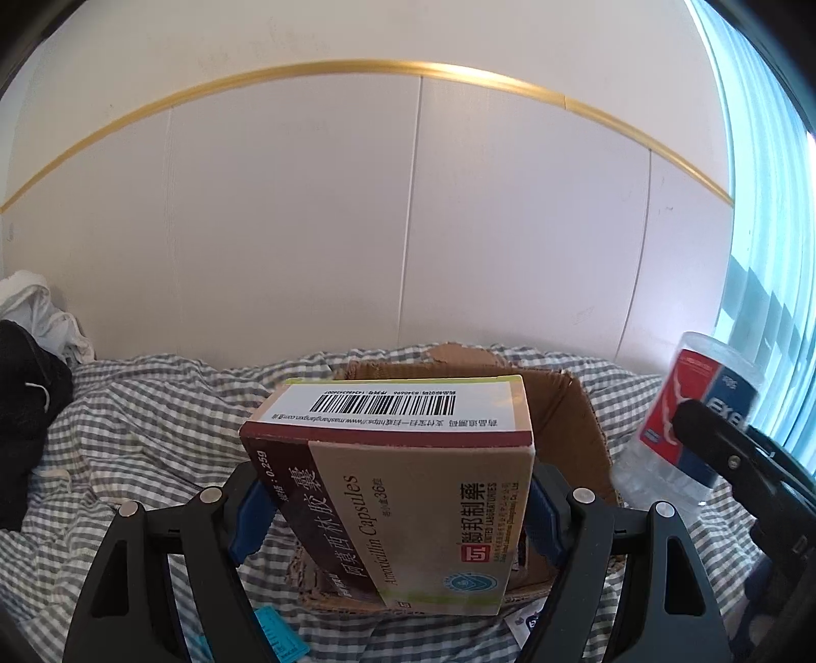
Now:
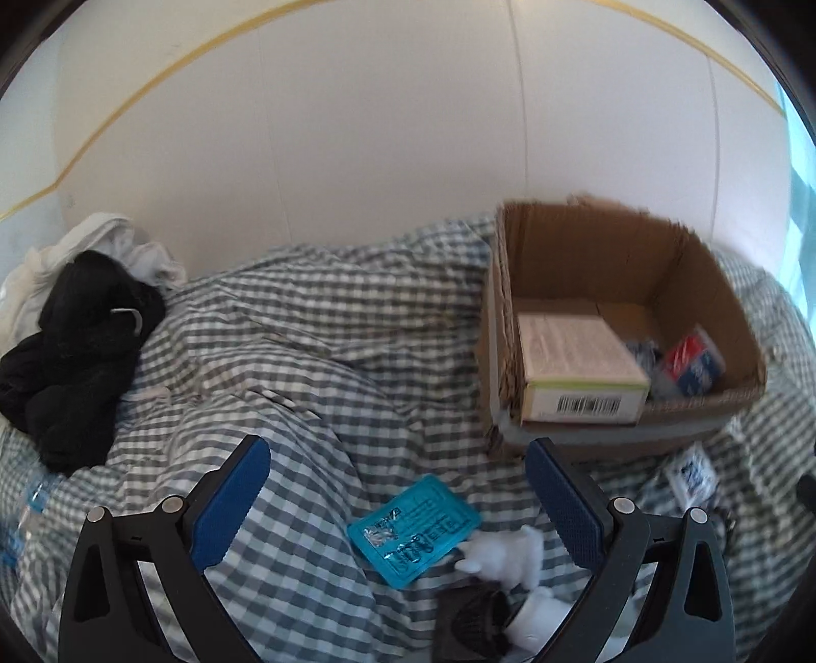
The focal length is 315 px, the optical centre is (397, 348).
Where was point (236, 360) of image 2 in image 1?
[115, 476]
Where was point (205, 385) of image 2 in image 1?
[94, 489]
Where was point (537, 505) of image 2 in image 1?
[362, 643]
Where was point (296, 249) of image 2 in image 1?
[177, 362]
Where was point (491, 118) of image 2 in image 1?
[371, 242]
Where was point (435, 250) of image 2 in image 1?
hidden
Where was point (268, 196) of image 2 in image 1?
[160, 298]
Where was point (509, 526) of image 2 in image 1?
[336, 656]
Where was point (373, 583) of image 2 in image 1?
out of view
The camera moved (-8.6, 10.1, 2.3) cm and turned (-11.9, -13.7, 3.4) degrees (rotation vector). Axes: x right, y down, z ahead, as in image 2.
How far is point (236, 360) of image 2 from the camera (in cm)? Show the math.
Match in image 1: (115, 476)
Lens distortion: too large to triangulate
Estimated depth ≈ 32.5 cm
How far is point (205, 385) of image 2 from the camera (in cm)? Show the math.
Match in image 1: (94, 489)
Lens distortion: too large to triangulate
Estimated depth ≈ 33.0 cm
